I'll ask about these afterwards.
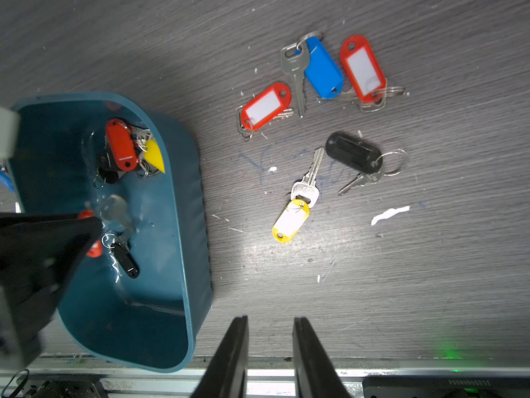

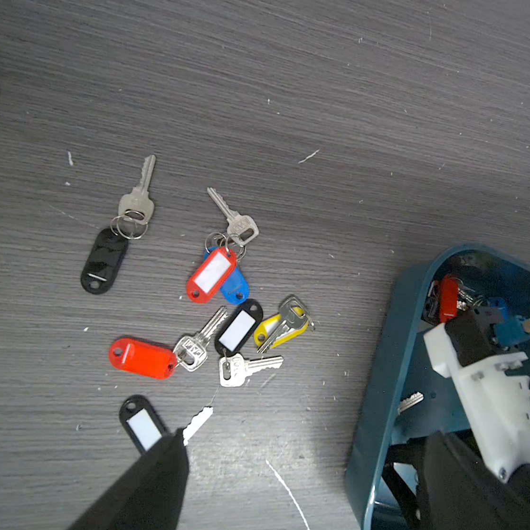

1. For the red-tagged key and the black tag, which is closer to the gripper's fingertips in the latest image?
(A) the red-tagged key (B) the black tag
(A) the red-tagged key
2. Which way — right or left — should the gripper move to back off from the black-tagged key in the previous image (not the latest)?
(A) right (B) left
(B) left
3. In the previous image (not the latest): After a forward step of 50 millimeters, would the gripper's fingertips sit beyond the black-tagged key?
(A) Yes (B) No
(B) No
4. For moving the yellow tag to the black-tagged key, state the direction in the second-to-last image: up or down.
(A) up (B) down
(A) up
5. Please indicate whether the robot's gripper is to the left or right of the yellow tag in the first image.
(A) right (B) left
(B) left
